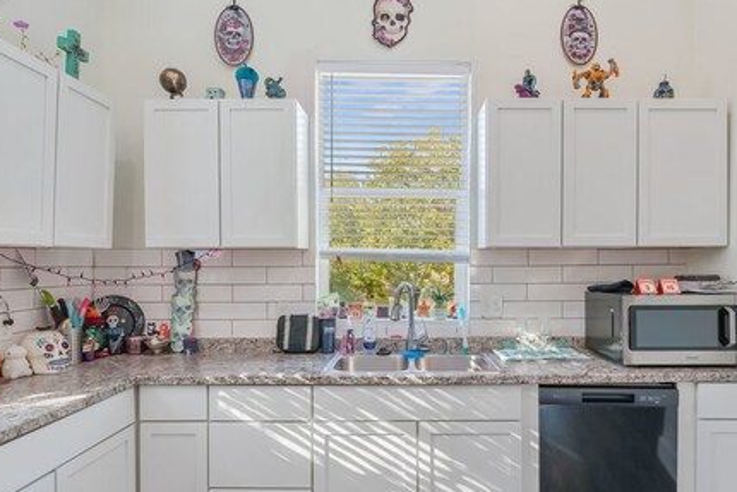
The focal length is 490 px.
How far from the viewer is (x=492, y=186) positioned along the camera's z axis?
2381 millimetres

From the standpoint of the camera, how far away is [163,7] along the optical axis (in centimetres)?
290

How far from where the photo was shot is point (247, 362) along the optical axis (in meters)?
2.40

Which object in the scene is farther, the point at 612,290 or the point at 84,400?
the point at 612,290

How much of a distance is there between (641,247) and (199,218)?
7.36 feet

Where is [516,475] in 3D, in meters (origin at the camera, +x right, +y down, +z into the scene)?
(0.63, 0.98, 1.98)

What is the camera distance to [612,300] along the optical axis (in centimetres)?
219

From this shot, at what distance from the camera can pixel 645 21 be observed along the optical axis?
2.66 metres

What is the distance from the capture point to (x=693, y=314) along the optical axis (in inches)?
80.1

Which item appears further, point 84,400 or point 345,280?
point 345,280

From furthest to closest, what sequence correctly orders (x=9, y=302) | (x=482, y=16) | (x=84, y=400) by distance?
(x=482, y=16)
(x=9, y=302)
(x=84, y=400)

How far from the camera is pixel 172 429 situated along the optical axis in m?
2.12

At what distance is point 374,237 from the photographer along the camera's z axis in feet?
9.25

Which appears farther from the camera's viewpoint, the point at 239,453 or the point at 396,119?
the point at 396,119

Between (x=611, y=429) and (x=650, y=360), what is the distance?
357mm

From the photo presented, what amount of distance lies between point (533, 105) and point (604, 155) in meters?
0.42

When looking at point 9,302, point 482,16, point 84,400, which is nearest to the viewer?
point 84,400

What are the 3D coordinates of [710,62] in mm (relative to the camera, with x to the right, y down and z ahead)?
(1794, -957, 2461)

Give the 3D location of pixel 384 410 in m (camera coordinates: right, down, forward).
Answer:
(0.08, 0.70, 2.05)

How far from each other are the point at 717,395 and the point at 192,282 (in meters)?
2.60

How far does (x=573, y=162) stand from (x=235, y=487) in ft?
7.02

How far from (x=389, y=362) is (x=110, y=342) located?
144cm

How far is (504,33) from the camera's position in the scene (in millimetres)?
2722
